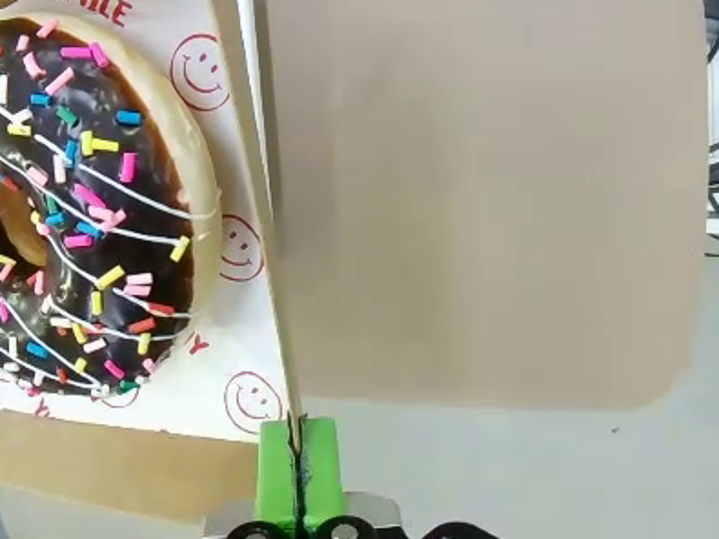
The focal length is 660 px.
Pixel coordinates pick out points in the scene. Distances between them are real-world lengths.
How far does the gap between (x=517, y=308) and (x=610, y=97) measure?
0.133 m

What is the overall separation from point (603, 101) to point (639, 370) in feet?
0.527

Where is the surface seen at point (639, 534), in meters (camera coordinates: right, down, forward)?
(0.659, 0.603, 1.345)

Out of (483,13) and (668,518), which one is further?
(668,518)

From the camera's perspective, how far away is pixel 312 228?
397 mm

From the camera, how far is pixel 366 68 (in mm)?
364

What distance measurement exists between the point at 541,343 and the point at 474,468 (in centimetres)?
109.4

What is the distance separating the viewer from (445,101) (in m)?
0.360

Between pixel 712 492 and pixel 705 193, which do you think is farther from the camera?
pixel 712 492

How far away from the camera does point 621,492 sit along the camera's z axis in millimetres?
1329

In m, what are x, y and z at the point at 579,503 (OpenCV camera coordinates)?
(0.501, 0.518, 1.358)

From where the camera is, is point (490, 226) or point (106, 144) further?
point (490, 226)

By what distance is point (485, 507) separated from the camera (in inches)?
55.66

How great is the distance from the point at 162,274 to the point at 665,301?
1.027 feet

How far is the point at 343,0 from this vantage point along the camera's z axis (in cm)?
35.5

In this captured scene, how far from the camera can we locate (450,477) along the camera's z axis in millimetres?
1415

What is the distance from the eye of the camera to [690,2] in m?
0.312
